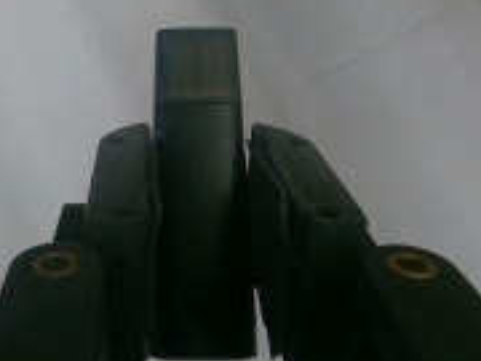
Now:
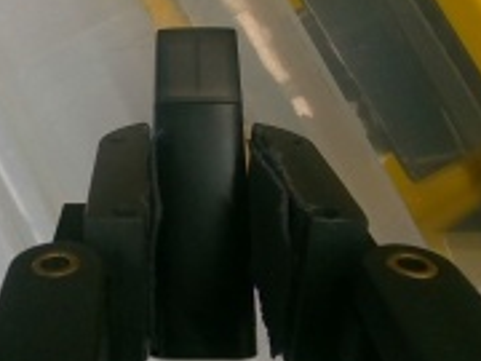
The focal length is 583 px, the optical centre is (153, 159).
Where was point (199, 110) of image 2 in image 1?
moved
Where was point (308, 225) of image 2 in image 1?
on the gripper
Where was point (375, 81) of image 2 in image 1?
out of view
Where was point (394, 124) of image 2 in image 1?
out of view
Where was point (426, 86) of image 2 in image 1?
out of view
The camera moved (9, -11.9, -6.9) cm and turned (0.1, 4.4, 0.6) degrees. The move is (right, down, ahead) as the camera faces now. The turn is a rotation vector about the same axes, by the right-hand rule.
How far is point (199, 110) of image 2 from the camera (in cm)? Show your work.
In image 1: it moved, so can't triangulate
Estimated depth ≈ 9.2 cm
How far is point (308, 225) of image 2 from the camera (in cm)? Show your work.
In image 1: it moves with the camera, so can't triangulate
Estimated depth ≈ 7.3 cm
